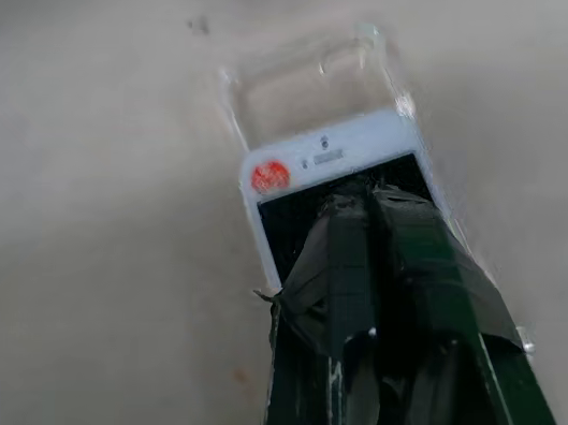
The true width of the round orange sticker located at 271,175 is 1.1cm.
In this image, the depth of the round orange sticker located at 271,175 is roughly 12.6cm.
